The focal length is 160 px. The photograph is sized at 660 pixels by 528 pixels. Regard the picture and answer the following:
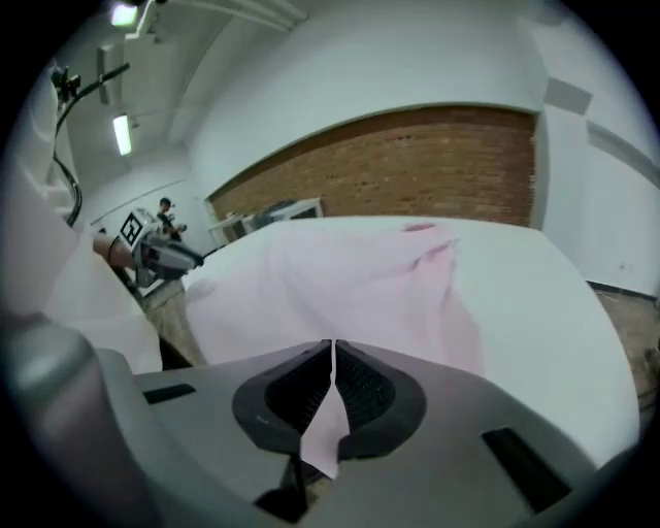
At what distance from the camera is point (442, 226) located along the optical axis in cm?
39.7

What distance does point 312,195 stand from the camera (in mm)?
1781

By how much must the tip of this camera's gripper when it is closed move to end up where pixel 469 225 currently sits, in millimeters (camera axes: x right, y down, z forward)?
(414, -174, 262)

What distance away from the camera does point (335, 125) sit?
3.705 ft

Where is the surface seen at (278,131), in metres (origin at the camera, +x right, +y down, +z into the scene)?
(-0.606, -1.500, 1.364)

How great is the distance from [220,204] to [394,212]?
3.785 metres

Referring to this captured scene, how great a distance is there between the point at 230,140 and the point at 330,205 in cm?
193.8

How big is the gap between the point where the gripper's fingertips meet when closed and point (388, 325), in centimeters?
10.8

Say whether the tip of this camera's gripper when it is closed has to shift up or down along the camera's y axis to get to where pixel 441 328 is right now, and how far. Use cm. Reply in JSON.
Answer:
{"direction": "down", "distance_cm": 2.2}

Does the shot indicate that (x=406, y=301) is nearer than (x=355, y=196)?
Yes

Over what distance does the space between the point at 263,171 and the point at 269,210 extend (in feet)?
3.067

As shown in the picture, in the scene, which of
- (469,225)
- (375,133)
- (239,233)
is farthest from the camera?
(239,233)

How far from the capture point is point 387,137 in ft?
3.517

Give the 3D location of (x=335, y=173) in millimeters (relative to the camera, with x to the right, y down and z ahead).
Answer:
(25, -968, 1494)

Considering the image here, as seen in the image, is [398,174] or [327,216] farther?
[327,216]

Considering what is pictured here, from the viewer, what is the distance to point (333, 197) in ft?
5.473

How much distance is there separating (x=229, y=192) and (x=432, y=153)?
11.055 ft

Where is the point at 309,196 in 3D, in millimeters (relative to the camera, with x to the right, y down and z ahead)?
(-288, -854, 1808)

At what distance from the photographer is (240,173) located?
6.831ft

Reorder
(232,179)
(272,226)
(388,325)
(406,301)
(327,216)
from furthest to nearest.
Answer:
1. (232,179)
2. (327,216)
3. (272,226)
4. (406,301)
5. (388,325)

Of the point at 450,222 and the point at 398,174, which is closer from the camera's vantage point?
the point at 450,222

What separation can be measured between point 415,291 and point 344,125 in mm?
1646

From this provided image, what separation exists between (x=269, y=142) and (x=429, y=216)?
1.953 m

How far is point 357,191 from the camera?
4.908 feet

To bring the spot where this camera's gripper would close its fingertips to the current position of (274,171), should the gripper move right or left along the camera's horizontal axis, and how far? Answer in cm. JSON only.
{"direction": "left", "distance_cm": 78.0}

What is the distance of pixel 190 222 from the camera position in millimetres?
3030

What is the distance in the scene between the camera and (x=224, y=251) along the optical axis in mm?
662
